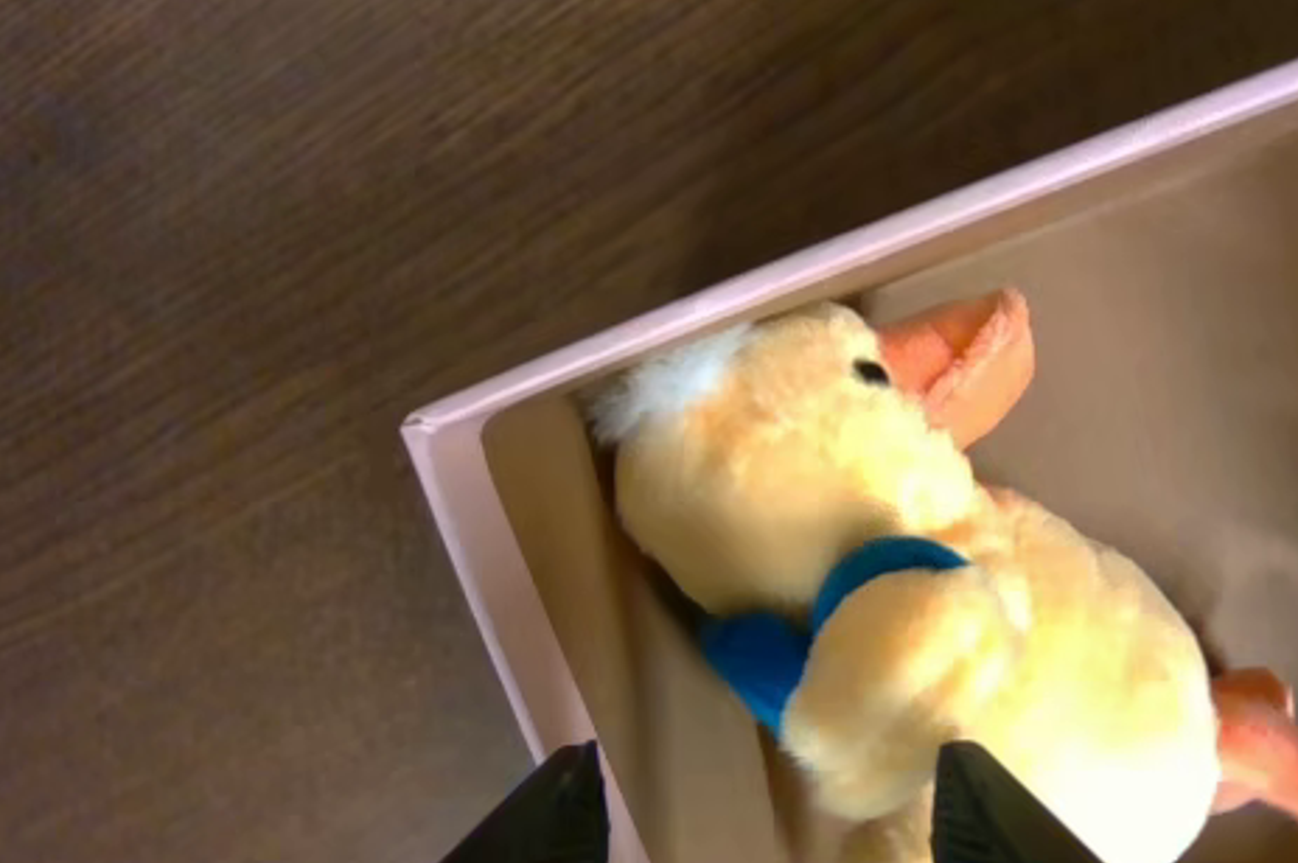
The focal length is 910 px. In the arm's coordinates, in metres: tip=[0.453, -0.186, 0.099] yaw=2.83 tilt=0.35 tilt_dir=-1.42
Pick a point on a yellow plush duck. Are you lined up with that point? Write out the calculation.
Yellow plush duck: pixel (932, 620)
Going straight down, the gripper lands at: (794, 716)
Error right in the picture ≈ 0.017 m
Error up in the picture ≈ 0.013 m
Picture right, in the arm's axes = (cos(yaw), sin(yaw)) = (cos(2.83), sin(2.83)) = (-0.952, 0.307)
Picture up, in the arm's axes = (-sin(yaw), cos(yaw)) = (-0.307, -0.952)
Move = error right × picture right + error up × picture up = 0.017 × (-0.952, 0.307) + 0.013 × (-0.307, -0.952) = (-0.020, -0.007) m
Target = tip + move = (0.453, -0.186) + (-0.020, -0.007) = (0.433, -0.193) m
Distance to move = √((-0.020)² + (-0.007)²) = 0.021 m
Lined up (within 0.02 m)? 0.021 ≥ 0.02, so no
